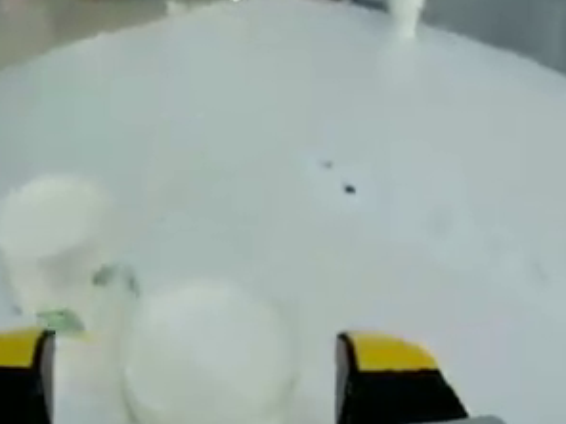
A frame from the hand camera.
depth of the spot at 268,371
Measure in centimeters. Format: JSON
Answer: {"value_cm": 10.6}
depth of the spot at 268,402
Measure in centimeters. Format: JSON
Answer: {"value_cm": 10.0}
depth of the spot at 331,281
Measure in centimeters. Format: JSON
Answer: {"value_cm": 23.3}
depth of the spot at 446,77
Measure in centimeters. Format: JSON
Answer: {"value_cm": 50.8}
